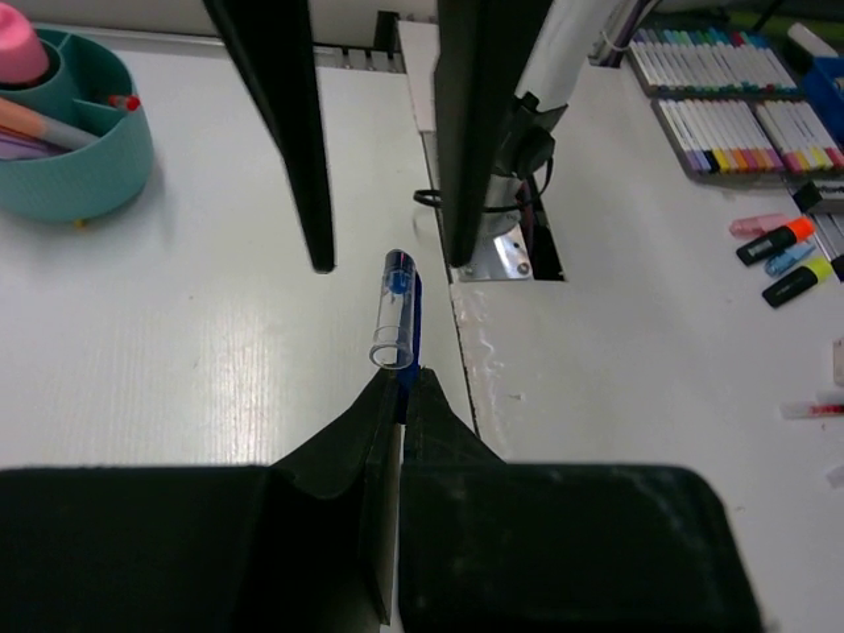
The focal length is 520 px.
- Suppose a straight sweep across the picture passes the blue clip at pixel [418, 317] and then the teal cup at pixel [79, 158]. Does it end on the right or left side?
- left
- A hand reaching in from which edge of the photo is less likely to knock the teal cup at pixel [79, 158], left or right?
- right
- Should the photographer's focus distance for the blue clip at pixel [418, 317] be set nearer or farther compared with that for the teal cup at pixel [79, 158]?
- nearer
- If a waterline drawn on the image rose steadily from its bottom edge, which of the teal cup at pixel [79, 158] or the blue clip at pixel [418, 317] would it reach last?
- the teal cup
